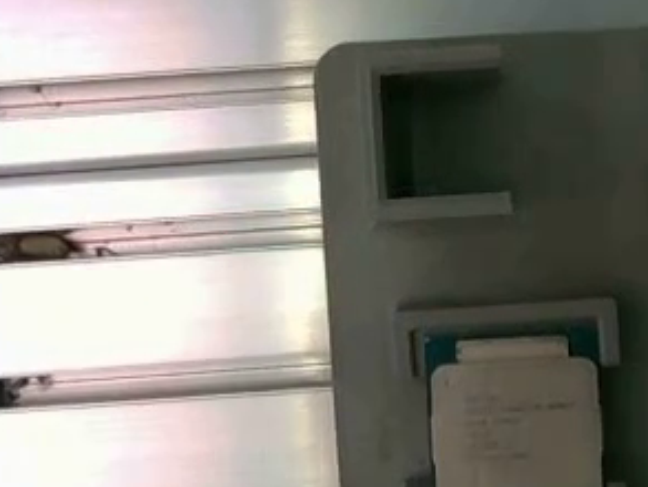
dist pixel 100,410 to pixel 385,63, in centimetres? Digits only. 12.8
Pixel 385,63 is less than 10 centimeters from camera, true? no
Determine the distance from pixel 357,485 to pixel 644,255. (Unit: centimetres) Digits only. 9.9
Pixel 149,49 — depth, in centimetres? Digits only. 24.7
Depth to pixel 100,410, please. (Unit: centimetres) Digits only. 25.5
